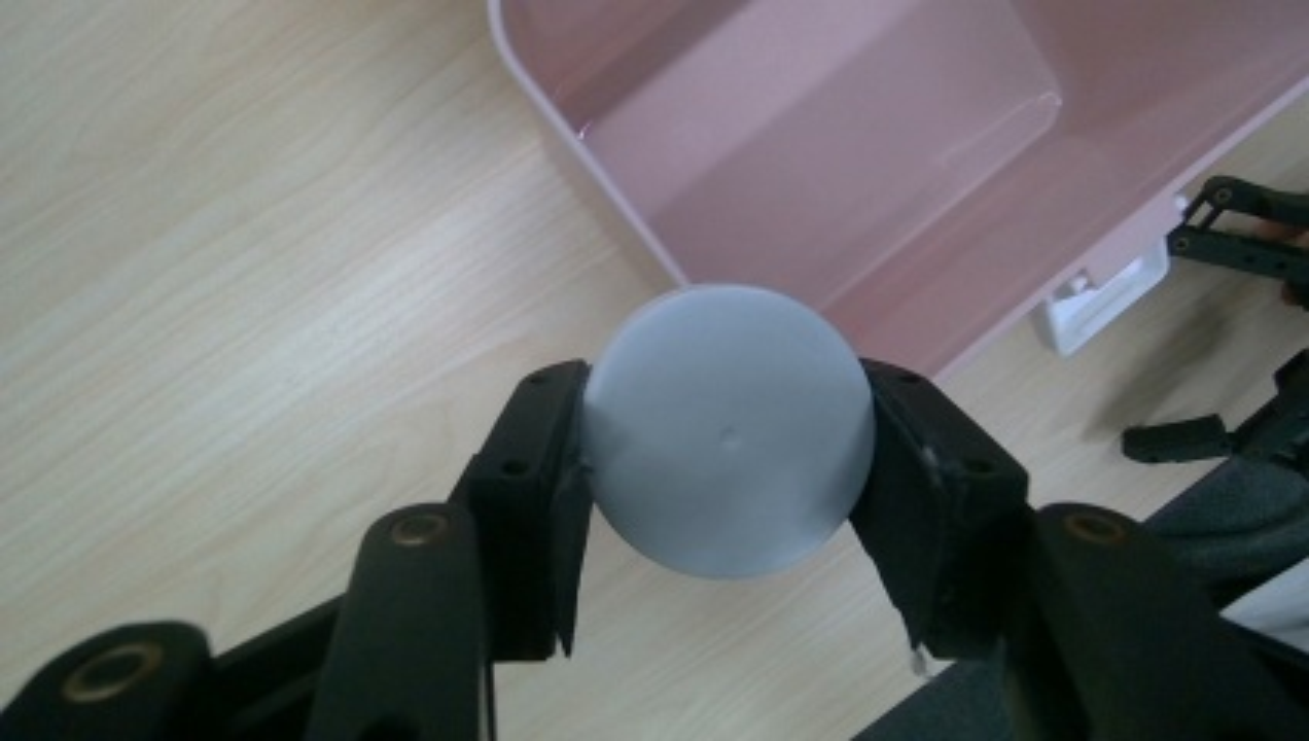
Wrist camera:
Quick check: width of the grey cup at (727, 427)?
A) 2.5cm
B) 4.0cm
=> B
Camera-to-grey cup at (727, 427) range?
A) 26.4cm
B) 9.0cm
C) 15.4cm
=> B
